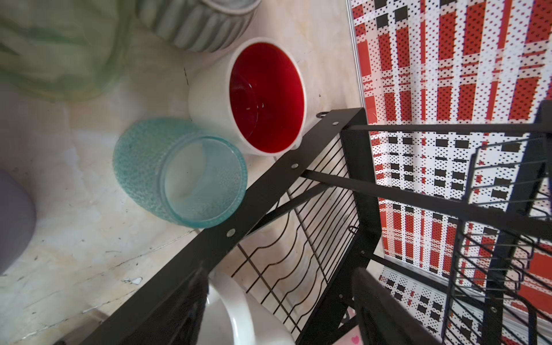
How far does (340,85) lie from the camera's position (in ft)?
1.185

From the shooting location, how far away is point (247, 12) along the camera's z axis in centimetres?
13.4

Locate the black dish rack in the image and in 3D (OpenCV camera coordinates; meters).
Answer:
[268, 185], at (-0.011, 0.014, 0.206)

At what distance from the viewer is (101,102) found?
146 mm

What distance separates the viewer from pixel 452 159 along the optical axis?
43.6 cm

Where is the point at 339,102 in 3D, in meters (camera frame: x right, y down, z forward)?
(0.115, -0.120, 0.366)

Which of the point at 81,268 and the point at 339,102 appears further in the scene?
the point at 339,102

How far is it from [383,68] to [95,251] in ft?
1.755

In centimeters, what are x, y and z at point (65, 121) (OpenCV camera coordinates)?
(-14.9, -3.2, 13.5)

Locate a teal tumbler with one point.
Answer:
[179, 170]

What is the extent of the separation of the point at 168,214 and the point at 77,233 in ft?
0.357

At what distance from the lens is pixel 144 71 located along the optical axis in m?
0.161

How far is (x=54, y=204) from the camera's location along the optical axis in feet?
0.449

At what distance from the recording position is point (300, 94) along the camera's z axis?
0.180m

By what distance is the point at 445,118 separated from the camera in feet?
1.317

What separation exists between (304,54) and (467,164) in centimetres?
42.2

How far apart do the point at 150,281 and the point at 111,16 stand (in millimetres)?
192

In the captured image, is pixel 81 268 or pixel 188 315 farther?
pixel 81 268

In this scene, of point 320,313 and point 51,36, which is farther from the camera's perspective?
point 320,313
